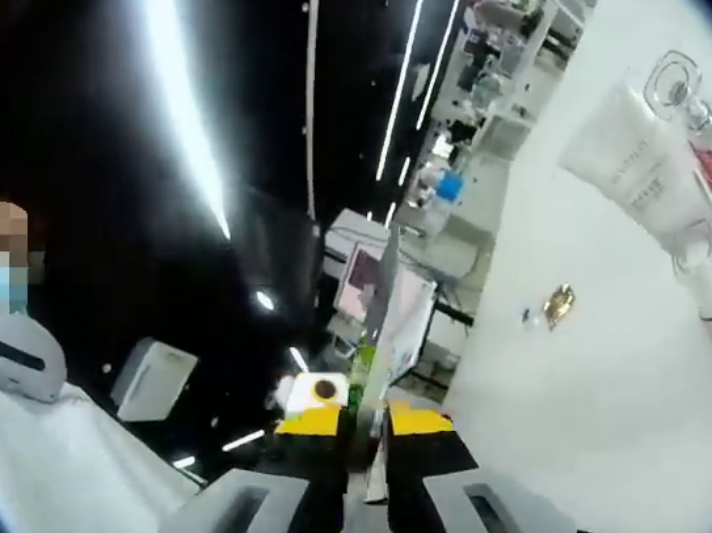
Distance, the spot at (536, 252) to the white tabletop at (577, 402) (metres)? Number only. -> 0.36
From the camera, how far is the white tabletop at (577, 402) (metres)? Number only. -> 0.19
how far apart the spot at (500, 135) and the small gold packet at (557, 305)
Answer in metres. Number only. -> 1.89
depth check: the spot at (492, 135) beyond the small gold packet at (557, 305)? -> Yes.
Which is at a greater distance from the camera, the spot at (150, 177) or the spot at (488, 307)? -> spot at (150, 177)
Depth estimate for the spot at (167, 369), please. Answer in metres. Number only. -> 2.09
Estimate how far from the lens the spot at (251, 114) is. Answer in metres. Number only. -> 2.35
